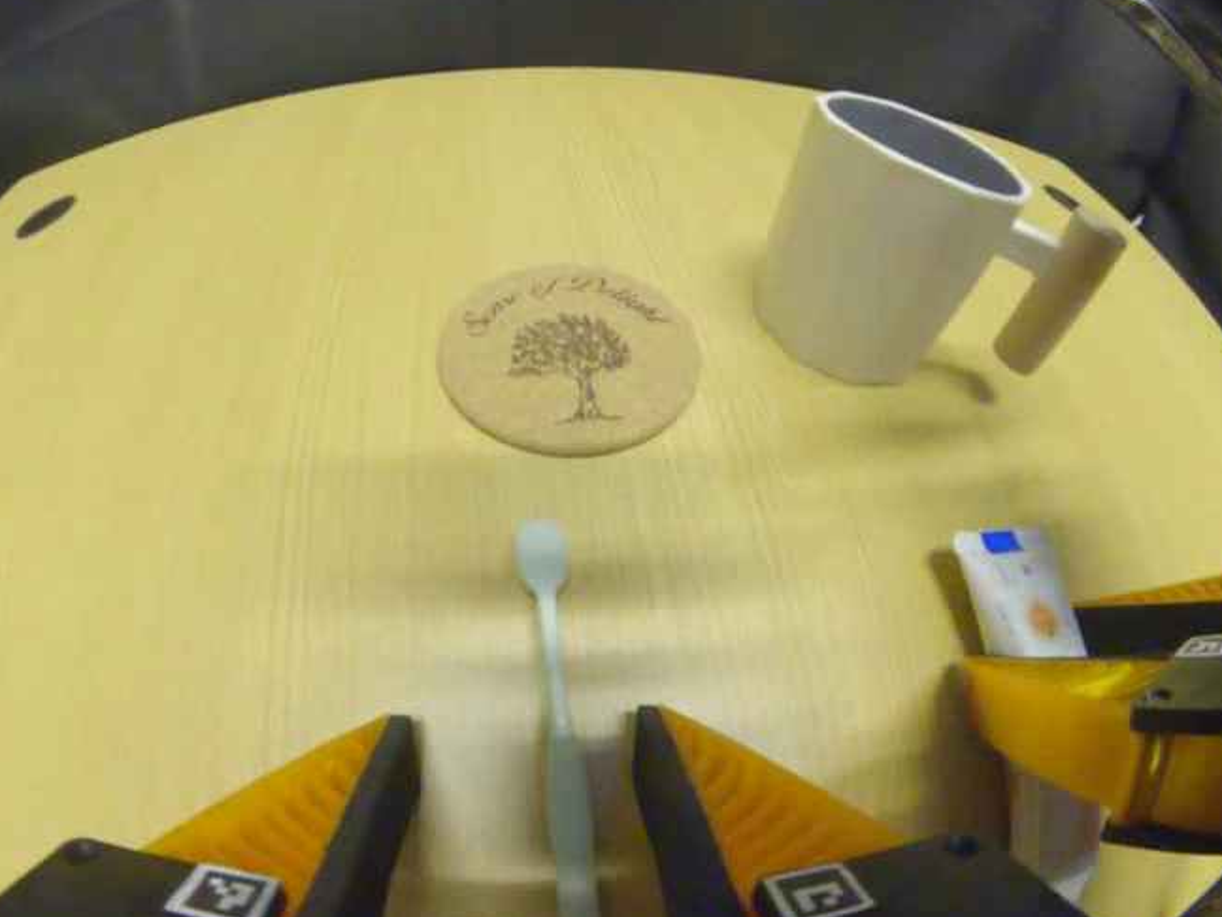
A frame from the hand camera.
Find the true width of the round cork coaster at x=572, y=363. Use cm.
9.4 centimetres

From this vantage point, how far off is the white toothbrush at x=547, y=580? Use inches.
6.6 inches

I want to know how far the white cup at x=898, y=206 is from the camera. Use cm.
14.1 centimetres

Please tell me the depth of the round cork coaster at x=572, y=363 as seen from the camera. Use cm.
21.0 centimetres

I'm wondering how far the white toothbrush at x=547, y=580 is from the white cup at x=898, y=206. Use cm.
17.2 centimetres

